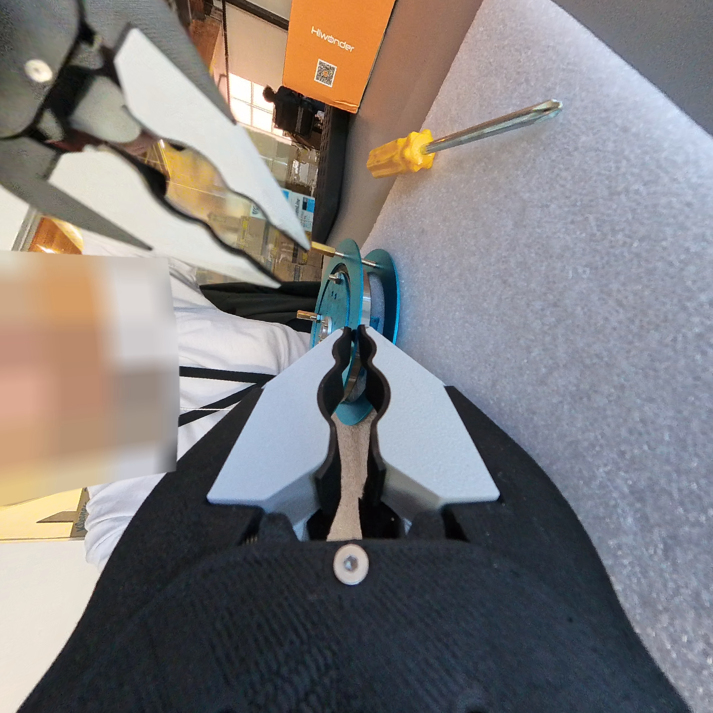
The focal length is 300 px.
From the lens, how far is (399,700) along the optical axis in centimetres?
3.8

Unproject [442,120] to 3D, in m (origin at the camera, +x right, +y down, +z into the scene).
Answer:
(0.042, -0.115, 0.146)

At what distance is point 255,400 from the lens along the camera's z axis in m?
0.090

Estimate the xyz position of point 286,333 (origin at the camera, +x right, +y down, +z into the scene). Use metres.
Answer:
(-0.123, -0.040, 0.530)

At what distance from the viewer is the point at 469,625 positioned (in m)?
0.043

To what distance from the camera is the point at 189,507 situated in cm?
6.3

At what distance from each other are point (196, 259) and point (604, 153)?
6.44 inches

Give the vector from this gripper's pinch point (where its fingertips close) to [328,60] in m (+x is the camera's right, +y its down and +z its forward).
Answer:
(-0.027, -0.284, 0.148)

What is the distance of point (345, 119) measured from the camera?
39.5 centimetres

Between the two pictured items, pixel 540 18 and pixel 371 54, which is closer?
pixel 540 18

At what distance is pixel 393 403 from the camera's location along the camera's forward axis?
0.290ft

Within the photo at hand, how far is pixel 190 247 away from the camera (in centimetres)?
15.0

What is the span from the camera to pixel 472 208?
0.112 m

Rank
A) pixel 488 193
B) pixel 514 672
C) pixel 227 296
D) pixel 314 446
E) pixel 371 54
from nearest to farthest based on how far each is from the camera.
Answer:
pixel 514 672, pixel 314 446, pixel 488 193, pixel 371 54, pixel 227 296

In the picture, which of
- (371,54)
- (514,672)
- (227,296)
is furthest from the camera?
(227,296)

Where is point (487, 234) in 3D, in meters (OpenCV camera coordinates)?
(0.045, -0.042, 0.102)

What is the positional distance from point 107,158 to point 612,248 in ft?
0.592

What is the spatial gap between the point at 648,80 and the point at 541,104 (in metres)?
0.025

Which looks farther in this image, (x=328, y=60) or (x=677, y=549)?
(x=328, y=60)

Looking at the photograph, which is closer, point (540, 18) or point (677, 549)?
point (677, 549)

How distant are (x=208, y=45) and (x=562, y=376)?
7491 millimetres

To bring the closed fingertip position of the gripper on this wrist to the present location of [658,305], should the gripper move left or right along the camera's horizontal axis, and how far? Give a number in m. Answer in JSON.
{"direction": "right", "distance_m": 0.058}

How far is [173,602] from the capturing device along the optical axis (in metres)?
0.046

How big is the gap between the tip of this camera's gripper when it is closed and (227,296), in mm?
722

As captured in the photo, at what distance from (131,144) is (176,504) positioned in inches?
7.18

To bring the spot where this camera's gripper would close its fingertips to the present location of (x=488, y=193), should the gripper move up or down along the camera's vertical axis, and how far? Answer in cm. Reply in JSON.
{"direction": "up", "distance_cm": 4.4}

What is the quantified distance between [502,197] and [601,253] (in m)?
0.043
